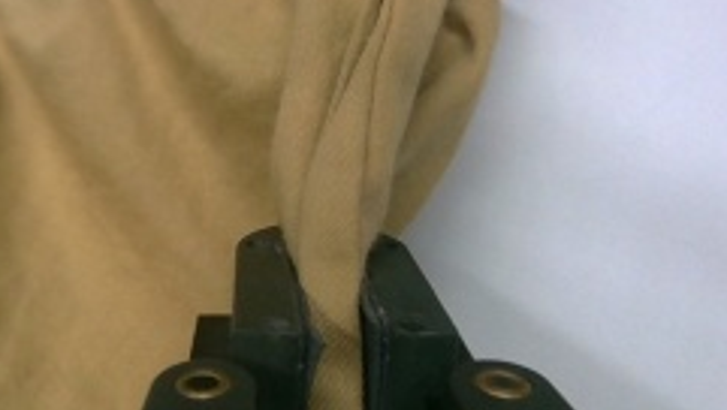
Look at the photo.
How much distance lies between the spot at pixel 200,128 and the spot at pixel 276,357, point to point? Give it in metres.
0.065

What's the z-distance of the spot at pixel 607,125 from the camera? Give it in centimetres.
14.8

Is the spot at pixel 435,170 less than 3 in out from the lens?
no

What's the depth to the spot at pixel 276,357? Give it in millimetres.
75

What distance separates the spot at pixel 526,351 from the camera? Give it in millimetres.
125

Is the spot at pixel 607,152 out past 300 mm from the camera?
no

